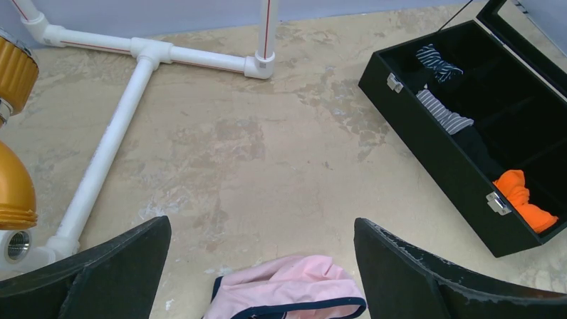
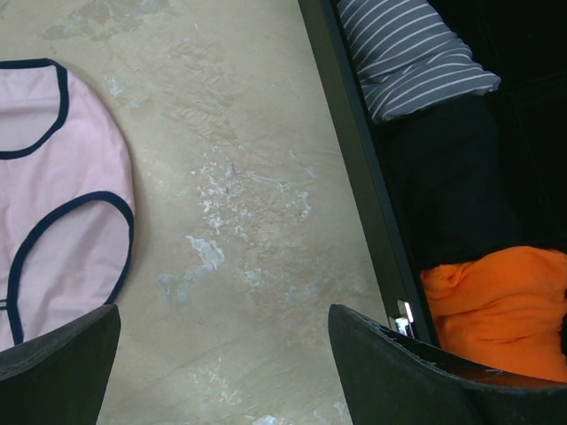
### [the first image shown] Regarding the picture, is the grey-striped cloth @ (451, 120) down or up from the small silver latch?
up

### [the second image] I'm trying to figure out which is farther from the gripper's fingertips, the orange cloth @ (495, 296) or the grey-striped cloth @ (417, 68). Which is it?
the grey-striped cloth

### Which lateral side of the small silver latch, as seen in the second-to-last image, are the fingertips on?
left

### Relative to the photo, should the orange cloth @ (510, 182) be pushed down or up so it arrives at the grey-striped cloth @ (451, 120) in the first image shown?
up

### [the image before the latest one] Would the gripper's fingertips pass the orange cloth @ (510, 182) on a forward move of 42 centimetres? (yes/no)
yes

